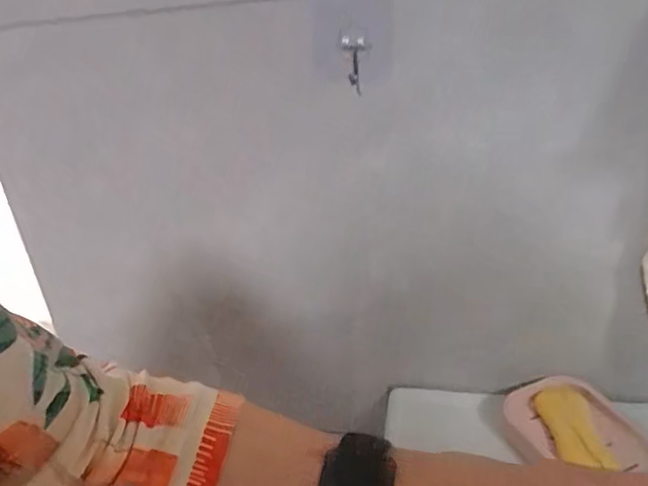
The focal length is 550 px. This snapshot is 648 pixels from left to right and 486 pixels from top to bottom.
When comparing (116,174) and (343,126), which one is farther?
(116,174)

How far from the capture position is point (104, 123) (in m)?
0.449

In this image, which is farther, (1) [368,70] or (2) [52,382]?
(1) [368,70]

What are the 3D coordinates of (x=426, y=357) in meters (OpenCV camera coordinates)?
(0.091, 0.102, 0.487)

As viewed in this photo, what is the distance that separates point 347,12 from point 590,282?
26.8 centimetres

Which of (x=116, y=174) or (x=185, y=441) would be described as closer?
(x=185, y=441)

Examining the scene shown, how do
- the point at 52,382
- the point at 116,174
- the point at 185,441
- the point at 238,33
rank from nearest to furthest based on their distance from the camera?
the point at 52,382
the point at 185,441
the point at 238,33
the point at 116,174

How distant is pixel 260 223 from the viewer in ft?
1.535

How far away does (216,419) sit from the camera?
28.6 centimetres

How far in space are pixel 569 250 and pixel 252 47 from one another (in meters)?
0.277

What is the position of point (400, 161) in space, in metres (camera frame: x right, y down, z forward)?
(0.058, -0.062, 0.415)

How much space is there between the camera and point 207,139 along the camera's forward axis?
1.432 ft

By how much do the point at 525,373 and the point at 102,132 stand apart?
1.343ft

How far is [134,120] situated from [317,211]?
0.163 metres

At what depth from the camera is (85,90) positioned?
0.434m

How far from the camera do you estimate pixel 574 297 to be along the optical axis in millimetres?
428

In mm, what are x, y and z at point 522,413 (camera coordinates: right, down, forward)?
(163, 141, 452)

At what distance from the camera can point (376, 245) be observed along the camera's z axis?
456 millimetres

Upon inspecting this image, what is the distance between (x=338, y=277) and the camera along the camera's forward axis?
1.563ft

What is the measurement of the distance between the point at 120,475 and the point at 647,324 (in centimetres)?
37.6

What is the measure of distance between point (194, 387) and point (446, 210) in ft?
0.776

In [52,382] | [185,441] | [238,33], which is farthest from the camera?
[238,33]

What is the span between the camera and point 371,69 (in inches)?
14.75
